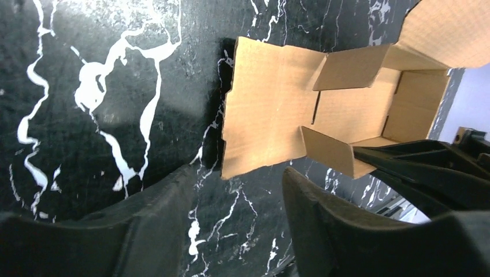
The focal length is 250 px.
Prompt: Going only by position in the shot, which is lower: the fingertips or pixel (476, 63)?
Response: the fingertips

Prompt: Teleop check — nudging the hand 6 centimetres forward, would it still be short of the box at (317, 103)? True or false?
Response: true

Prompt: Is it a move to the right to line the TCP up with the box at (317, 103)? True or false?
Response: true

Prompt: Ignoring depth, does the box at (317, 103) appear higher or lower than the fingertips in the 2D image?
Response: higher

